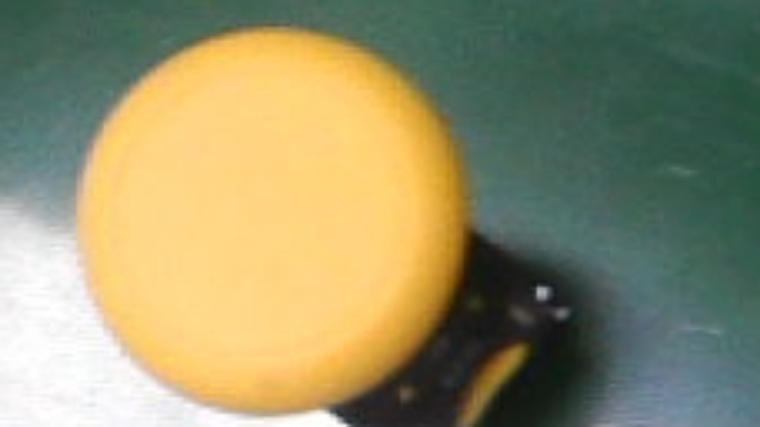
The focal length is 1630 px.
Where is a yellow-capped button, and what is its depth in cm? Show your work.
Pixel: (271, 205)
Edge pixels: (78, 221), (468, 221)
Size in pixels = 468 - 78 = 390 px
True size ~ 3.6 cm
Depth = focal length * true size / size in pixels = 1630 * 3.6 / 390 = 15.0 cm
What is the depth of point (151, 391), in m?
0.232
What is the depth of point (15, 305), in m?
0.236
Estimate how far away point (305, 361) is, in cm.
14.6
